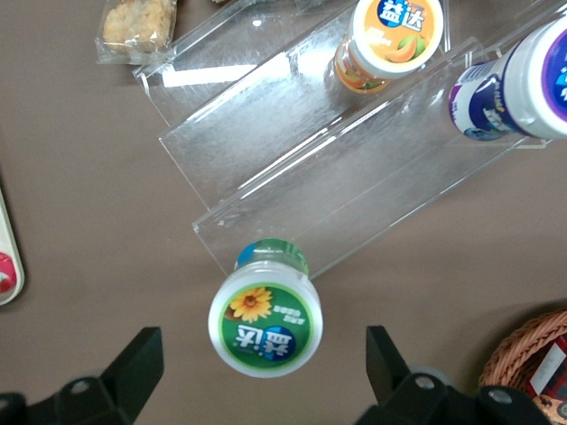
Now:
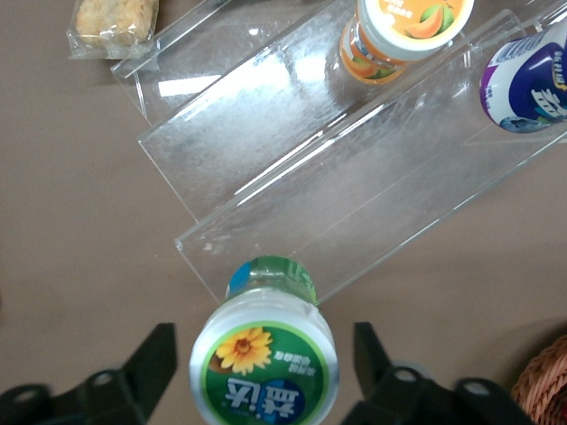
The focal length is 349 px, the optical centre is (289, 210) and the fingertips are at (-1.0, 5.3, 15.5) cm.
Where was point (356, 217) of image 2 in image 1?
[343, 207]
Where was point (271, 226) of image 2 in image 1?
[272, 213]
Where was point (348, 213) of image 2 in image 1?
[337, 205]
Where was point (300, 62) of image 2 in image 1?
[300, 73]
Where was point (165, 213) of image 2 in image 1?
[178, 201]
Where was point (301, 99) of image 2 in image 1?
[300, 105]
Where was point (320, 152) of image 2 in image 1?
[315, 152]
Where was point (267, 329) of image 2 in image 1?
[269, 289]
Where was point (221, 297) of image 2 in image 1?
[230, 271]
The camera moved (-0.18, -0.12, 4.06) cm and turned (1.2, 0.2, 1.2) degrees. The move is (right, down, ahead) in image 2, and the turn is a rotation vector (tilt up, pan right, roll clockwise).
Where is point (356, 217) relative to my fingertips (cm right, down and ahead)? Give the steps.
Same point in image 1: (343, 207)
Lens distortion: small
Corrected for the turn = (343, 207) rotated by (-1.2, -0.2, -1.2) degrees = (342, 213)
Shift in x = 342 - 356 = -14 px
Pixels from centre = 342 - 289 = 53 px
Depth = (focal length * move right - pixels from centre * move ahead) / shift = (349 * (-0.18) - 53 * 4.06) / (-14) = (-62.82 - 215.18) / (-14) = -278 / (-14) = 19.9 cm
Right of the camera = (x - centre x) * depth / focal length = (356 - 289) * 19.9 / 349 = 3.8 cm
Down from the camera = (y - centre y) * depth / focal length = (217 - 210) * 19.9 / 349 = 0.4 cm
Offset = (right, down, depth) - fingertips = (3.8, 0.4, 19.9) - (-1.0, 5.3, 15.5) = (4.8, -4.9, 4.4) cm
Would the fingertips close on that exact spot? no
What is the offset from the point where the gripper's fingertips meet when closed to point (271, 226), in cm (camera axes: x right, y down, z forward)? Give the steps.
Same point in image 1: (272, 213)
Lens distortion: small
Corrected for the turn = (272, 213) rotated by (-1.2, -0.2, -1.2) degrees = (271, 221)
Shift in y = 221 - 226 = -5 px, too small to triangulate
Depth: about 20.9 cm
Right of the camera = (x - centre x) * depth / focal length = (271 - 289) * 20.9 / 349 = -1.1 cm
Down from the camera = (y - centre y) * depth / focal length = (226 - 210) * 20.9 / 349 = 1.0 cm
Offset = (right, down, depth) - fingertips = (-1.1, 1.0, 20.9) - (-1.0, 5.3, 15.5) = (-0.1, -4.3, 5.4) cm
Would the fingertips close on that exact spot? no
